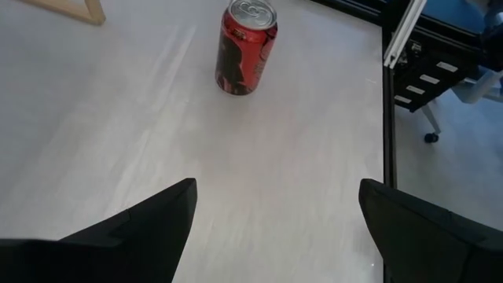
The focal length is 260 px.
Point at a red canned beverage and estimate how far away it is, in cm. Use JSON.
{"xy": [248, 31], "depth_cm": 28.0}
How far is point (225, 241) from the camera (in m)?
0.293
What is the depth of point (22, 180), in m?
0.272
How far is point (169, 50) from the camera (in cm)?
38.4
